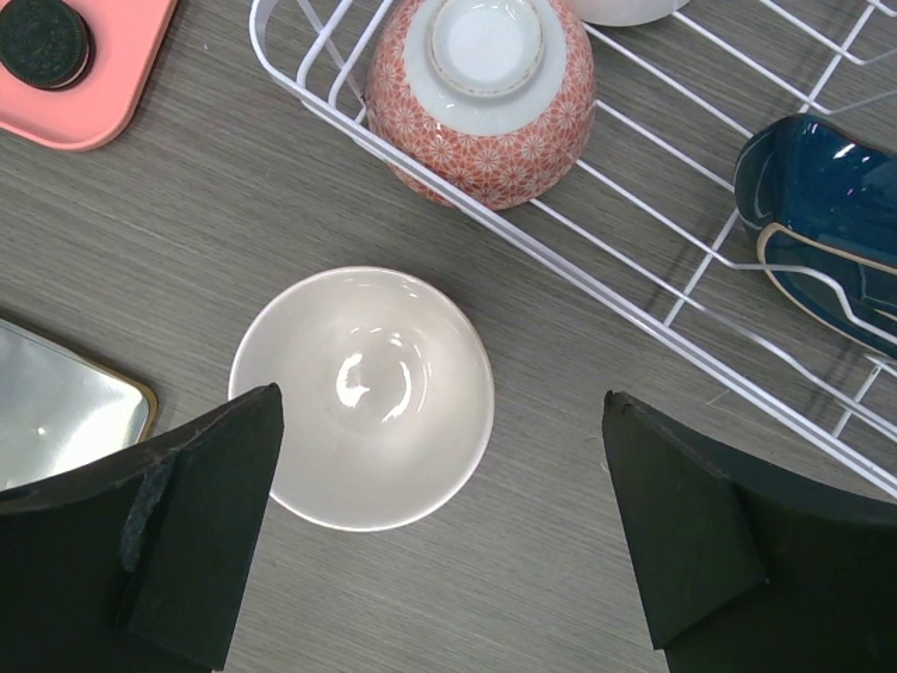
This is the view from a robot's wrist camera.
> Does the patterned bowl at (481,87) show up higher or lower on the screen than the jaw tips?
Higher.
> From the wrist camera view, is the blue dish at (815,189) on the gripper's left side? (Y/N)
N.
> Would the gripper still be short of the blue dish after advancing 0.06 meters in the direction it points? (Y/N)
Y.
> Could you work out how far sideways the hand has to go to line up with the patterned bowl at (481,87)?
0.015 meters to the right.
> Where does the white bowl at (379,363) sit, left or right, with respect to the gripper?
Left.
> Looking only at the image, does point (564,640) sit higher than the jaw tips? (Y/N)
N.
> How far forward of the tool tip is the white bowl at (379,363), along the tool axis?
0.095 meters.
